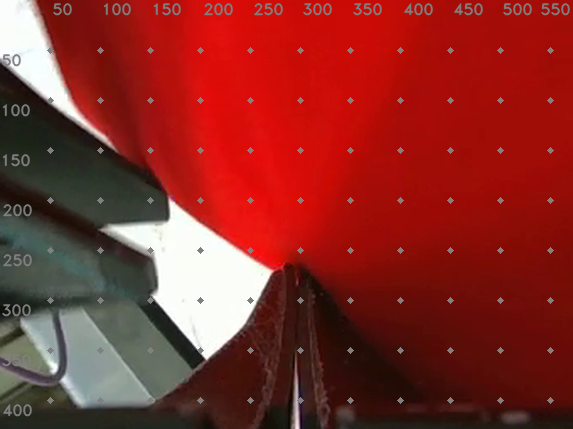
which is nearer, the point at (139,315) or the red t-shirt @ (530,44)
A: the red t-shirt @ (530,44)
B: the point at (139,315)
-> A
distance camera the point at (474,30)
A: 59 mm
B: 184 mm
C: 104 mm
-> C
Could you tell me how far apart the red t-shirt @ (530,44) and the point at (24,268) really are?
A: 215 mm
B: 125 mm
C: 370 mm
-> B
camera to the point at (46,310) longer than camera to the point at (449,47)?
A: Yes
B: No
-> A
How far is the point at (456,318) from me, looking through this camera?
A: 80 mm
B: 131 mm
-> B
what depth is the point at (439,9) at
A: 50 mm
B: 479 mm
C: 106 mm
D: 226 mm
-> C
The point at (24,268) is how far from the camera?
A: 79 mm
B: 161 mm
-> B
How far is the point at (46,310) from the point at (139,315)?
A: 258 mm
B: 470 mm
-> A
